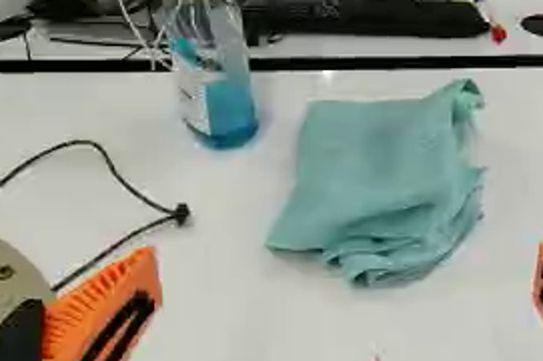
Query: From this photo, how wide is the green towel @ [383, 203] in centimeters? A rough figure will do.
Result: I'd estimate 15 centimetres.
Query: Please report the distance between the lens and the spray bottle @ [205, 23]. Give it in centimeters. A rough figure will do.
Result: The camera is 42 centimetres from the spray bottle @ [205, 23].
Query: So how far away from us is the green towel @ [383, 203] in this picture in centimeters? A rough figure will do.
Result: Depth: 34 centimetres.
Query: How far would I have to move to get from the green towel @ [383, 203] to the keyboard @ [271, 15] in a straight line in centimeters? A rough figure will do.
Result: ~43 centimetres
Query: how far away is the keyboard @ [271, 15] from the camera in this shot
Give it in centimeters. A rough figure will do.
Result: About 68 centimetres from the camera.
